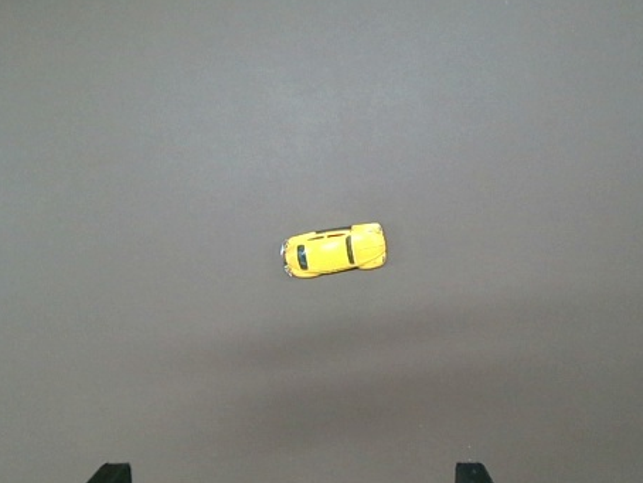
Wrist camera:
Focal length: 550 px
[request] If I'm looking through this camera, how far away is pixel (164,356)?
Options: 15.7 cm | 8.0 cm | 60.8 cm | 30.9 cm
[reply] 60.8 cm
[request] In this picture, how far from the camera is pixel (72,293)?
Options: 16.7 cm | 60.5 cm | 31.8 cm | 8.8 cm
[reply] 60.5 cm
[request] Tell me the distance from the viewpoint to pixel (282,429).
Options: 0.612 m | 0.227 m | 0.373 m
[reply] 0.612 m
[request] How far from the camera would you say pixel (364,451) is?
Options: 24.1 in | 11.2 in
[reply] 24.1 in
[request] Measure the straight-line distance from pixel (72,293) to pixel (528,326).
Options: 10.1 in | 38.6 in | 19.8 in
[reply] 19.8 in
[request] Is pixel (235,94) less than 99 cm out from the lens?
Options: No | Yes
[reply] Yes
